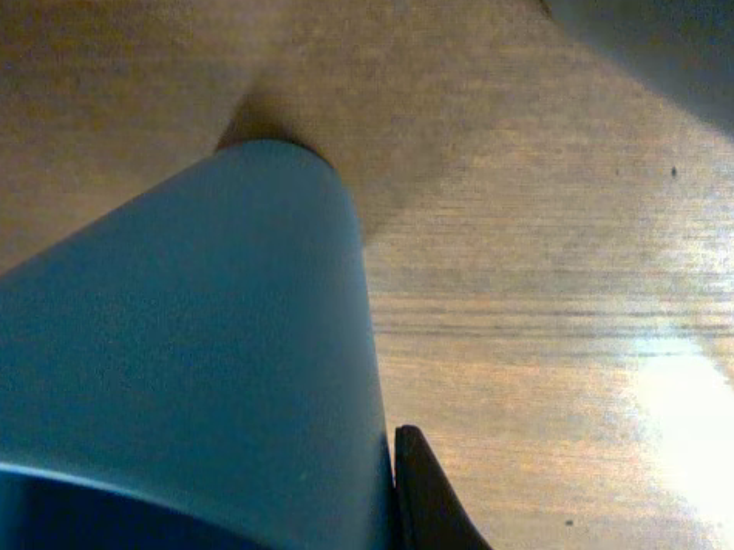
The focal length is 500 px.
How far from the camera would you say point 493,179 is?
0.619 ft

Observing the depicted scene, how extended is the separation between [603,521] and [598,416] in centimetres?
7.6

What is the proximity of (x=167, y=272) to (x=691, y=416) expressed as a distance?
0.786 feet

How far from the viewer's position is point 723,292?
19.3cm

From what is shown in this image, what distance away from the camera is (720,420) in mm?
221

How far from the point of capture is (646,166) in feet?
0.579

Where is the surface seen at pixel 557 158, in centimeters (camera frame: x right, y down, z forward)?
(7.0, -4.3, 18.1)

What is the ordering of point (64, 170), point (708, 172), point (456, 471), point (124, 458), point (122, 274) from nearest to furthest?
point (124, 458) → point (122, 274) → point (708, 172) → point (64, 170) → point (456, 471)

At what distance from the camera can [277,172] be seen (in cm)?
15.5

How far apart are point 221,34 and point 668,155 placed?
16.6 centimetres

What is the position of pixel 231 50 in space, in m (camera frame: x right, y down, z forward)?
(-0.049, -0.082, 0.184)

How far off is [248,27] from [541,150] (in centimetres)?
11.4

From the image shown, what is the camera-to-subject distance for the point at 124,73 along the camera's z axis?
19.4 cm

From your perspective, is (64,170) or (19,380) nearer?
(19,380)

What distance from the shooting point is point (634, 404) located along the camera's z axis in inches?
8.84

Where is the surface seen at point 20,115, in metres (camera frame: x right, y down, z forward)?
(-0.141, -0.065, 0.210)

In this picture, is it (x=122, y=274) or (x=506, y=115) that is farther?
(x=506, y=115)

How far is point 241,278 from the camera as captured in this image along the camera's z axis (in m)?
0.086

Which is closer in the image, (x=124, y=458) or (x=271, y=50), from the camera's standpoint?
(x=124, y=458)

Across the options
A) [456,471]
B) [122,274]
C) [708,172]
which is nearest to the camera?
[122,274]

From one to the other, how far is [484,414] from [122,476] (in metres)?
0.215

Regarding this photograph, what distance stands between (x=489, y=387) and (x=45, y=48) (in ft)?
0.756

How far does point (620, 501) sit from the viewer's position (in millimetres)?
254
